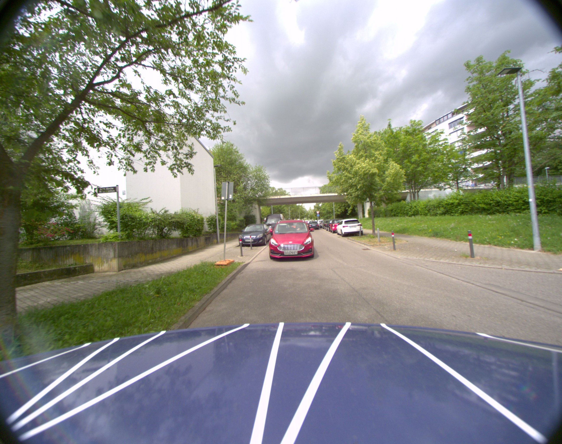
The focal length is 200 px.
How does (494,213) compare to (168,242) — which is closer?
(168,242)

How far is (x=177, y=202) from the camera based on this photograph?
41.0ft

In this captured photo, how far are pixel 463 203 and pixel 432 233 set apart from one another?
3889mm

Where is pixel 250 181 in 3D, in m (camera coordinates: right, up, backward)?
(-4.29, 5.80, -26.56)

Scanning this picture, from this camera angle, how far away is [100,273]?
256 inches

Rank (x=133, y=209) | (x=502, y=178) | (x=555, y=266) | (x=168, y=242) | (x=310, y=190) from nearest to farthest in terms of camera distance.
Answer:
1. (x=555, y=266)
2. (x=133, y=209)
3. (x=168, y=242)
4. (x=502, y=178)
5. (x=310, y=190)

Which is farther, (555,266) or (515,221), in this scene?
(515,221)

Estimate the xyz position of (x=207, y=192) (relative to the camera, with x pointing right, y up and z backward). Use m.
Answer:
(-6.65, 2.81, -17.66)

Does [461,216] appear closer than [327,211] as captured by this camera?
Yes

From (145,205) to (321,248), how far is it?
1027 cm

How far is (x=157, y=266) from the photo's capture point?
312 inches

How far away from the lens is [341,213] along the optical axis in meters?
55.3

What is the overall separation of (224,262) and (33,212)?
7938 millimetres

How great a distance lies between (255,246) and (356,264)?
25.3ft

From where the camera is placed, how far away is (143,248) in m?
7.83

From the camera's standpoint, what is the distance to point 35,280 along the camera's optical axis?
5.46m

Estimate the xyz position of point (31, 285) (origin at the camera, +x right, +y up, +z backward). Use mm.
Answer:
(-6862, -1671, -5413)

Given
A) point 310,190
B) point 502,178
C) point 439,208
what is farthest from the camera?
point 310,190

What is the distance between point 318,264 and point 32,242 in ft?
36.8

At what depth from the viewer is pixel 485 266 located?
5837mm

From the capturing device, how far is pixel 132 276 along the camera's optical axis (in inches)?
255

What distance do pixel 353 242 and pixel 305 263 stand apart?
22.7 feet

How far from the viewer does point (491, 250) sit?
25.3 ft
